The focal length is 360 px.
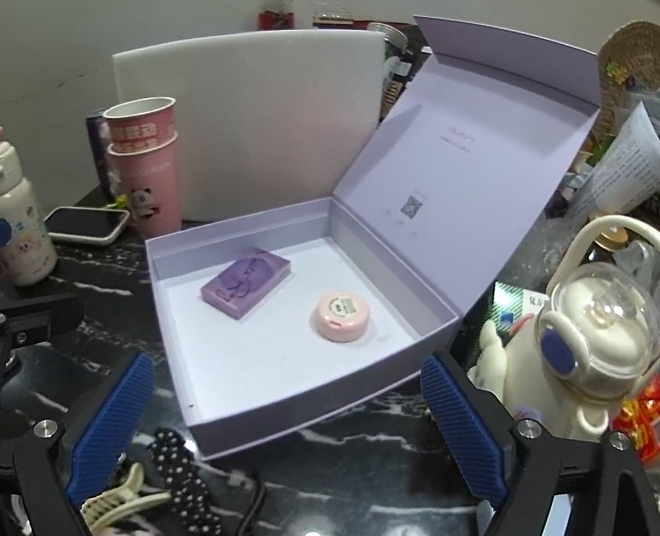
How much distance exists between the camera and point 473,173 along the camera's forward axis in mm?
303

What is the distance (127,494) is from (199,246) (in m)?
0.266

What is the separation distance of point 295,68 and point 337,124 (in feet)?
0.261

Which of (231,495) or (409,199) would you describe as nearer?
(231,495)

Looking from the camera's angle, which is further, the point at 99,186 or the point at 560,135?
the point at 99,186

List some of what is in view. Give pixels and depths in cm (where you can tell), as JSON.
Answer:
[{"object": "purple palette", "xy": [245, 283], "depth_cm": 35.8}, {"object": "dotted black clip", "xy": [187, 488], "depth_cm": 19.1}, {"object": "open lilac gift box", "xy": [172, 312]}, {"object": "round pink compact", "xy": [342, 316], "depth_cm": 32.4}, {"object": "cream bunny bottle", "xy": [601, 330]}]

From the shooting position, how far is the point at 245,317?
0.344 meters

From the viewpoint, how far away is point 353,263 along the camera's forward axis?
418mm

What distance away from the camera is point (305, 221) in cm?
42.6

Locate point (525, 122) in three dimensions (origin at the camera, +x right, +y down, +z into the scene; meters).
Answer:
(0.182, -0.127, 0.275)

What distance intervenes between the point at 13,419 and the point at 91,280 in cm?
20.0

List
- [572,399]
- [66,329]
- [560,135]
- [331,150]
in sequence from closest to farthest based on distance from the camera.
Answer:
[66,329] → [572,399] → [560,135] → [331,150]

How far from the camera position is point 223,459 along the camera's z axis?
23.3 centimetres

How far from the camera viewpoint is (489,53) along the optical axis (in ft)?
0.965

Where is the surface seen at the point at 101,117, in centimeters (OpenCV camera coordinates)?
(-35.8, -23.9, 45.4)

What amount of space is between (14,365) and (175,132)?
326mm

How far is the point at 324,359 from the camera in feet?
1.027

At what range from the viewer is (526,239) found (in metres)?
0.263
